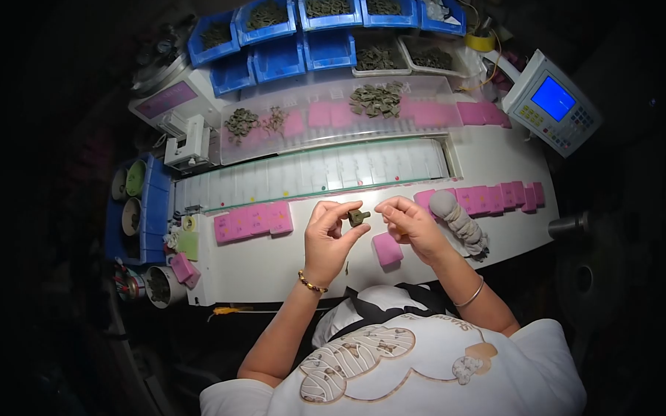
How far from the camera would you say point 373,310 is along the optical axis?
0.347 m

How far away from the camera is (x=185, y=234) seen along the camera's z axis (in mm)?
535

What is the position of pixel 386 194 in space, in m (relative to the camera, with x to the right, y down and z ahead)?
(0.136, -0.033, 0.562)

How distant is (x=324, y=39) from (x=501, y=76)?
63.5 cm

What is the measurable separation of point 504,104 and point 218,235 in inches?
31.62

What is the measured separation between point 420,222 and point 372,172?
27.6 cm

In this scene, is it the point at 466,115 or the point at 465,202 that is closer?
the point at 465,202

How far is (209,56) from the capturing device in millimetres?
362

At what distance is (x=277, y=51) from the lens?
559 millimetres

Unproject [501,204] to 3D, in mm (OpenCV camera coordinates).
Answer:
(471, -11, 508)

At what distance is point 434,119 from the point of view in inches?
21.44

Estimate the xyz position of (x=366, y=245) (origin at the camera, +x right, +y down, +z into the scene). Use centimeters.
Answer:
(8.2, 9.2, 54.4)

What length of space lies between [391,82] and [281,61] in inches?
12.70

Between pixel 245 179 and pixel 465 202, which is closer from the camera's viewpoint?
pixel 465 202

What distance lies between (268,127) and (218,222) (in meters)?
0.283

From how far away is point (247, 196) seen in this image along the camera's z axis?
57.9 centimetres

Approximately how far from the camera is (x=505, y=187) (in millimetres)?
520

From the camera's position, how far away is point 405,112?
0.579 m

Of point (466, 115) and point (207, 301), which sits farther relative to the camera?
point (466, 115)

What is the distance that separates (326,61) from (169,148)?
0.501 metres

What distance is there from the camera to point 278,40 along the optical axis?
0.546 meters
